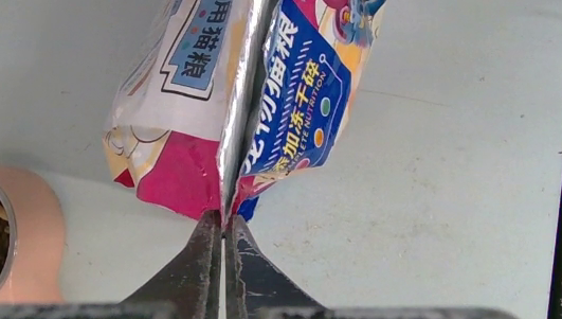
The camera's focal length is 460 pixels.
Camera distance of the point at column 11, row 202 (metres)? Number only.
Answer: 0.378
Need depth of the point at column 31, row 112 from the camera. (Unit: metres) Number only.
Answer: 0.452
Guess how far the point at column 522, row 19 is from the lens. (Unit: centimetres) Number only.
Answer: 42.9
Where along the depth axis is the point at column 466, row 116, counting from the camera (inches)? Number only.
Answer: 16.3
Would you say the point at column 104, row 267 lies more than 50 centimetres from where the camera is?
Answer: No
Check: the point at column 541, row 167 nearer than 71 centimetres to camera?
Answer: Yes
